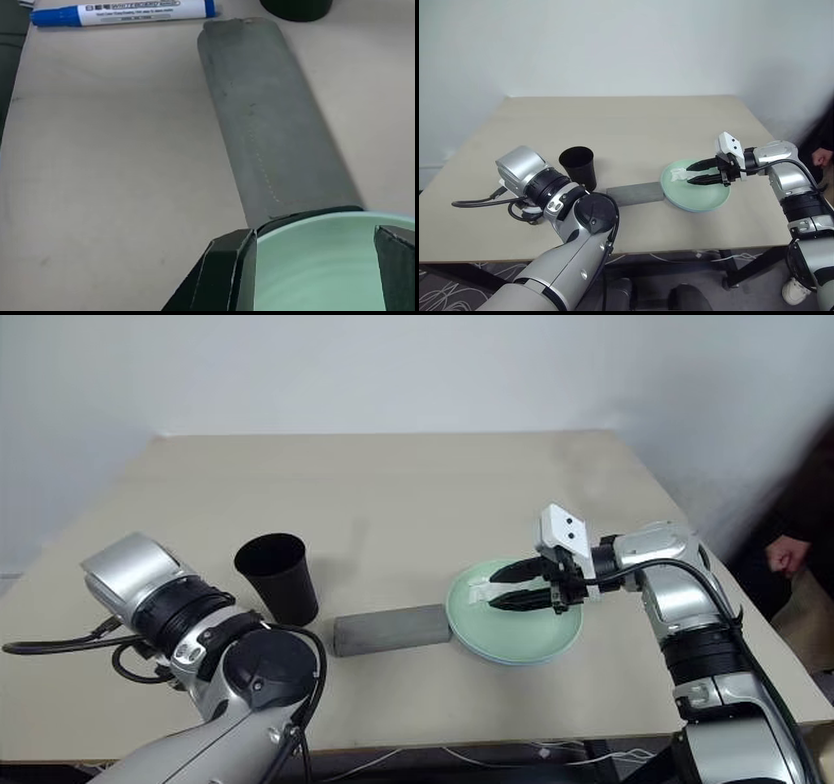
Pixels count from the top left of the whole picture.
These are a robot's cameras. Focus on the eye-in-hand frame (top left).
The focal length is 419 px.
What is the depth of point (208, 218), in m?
0.201
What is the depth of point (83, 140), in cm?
21.6
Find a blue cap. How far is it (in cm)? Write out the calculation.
Location: (56, 17)
Opposite edges: (30, 15), (77, 15)
Size in pixels = 77 - 30 = 47 px
Physical size ≈ 2.9 cm
Depth = focal length × physical size / size in pixels = 419 × 2.9 / 47 = 25.9 cm
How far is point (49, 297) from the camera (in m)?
0.172
